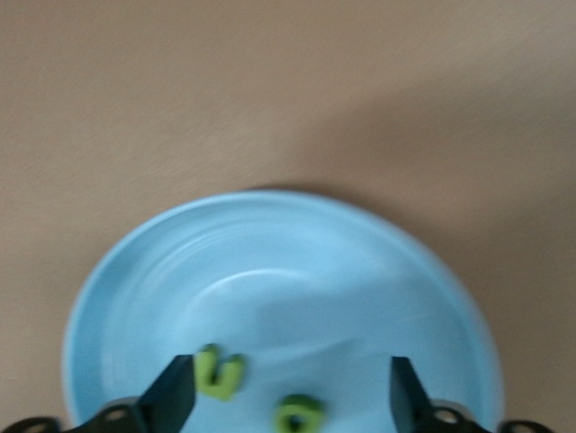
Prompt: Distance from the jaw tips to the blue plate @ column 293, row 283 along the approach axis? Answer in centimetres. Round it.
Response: 2 cm

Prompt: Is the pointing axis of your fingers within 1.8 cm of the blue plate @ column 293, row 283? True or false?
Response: false

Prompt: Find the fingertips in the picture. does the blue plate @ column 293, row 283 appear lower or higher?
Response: higher

